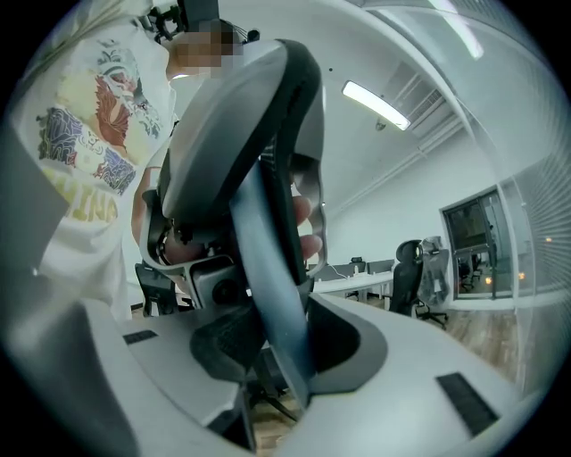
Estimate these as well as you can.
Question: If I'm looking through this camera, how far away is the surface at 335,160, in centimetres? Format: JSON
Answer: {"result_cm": 324.8}

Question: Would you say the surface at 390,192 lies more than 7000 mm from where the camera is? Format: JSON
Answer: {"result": false}

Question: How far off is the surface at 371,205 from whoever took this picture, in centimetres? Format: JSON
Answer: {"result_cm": 346.4}

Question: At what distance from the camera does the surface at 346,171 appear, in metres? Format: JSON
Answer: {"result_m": 3.580}

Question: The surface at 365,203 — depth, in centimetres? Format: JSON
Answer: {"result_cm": 369.2}

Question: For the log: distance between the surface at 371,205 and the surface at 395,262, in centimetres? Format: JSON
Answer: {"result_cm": 168.1}

